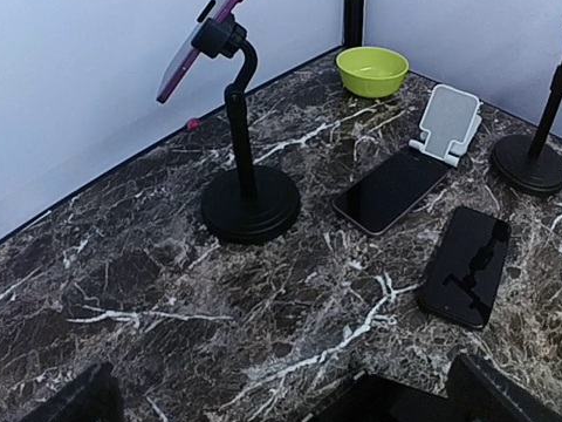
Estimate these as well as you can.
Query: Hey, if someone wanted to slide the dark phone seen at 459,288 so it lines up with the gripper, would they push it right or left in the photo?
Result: Left.
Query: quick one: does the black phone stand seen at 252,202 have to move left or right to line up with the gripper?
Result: Right.
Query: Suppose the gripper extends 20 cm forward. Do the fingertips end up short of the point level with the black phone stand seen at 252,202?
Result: Yes.
